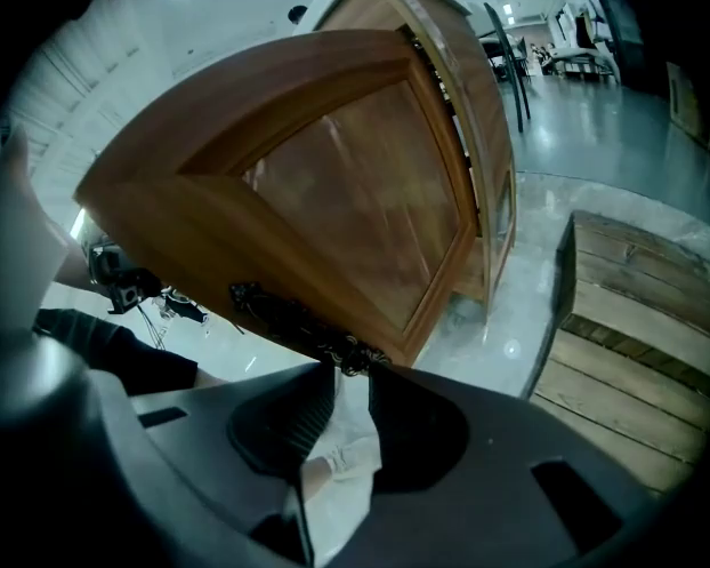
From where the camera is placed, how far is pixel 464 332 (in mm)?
500

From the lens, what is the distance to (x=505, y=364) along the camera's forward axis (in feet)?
1.226

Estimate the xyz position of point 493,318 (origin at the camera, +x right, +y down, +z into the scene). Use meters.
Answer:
(0.441, 0.110, 0.458)

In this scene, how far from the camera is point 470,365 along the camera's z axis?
0.434 m

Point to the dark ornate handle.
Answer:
(295,322)

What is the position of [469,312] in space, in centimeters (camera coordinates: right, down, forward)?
(38.8, 9.8, 51.8)

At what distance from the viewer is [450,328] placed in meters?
0.535

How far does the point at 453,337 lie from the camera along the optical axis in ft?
1.678

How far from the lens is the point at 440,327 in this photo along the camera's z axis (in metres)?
0.559

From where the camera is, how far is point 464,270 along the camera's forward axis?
47.8 centimetres

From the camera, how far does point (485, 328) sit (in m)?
0.461

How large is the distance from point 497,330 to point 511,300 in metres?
0.115
